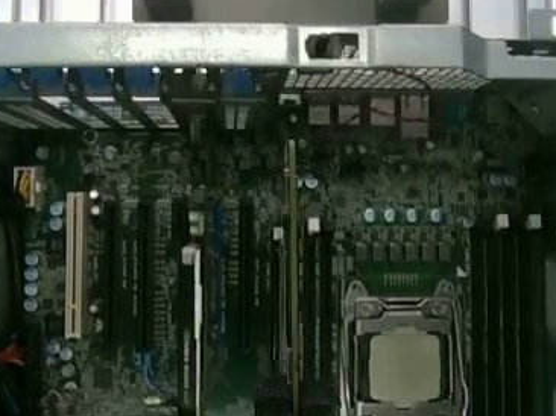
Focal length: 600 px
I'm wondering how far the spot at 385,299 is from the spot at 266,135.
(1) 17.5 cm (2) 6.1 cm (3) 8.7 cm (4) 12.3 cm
(4)
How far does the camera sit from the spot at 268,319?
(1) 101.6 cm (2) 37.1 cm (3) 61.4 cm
(2)
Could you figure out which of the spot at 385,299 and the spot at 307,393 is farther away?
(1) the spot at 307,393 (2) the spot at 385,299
(2)
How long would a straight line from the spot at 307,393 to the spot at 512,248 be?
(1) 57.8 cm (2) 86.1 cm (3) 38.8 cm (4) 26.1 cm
(4)
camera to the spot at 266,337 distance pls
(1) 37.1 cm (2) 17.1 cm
(1)
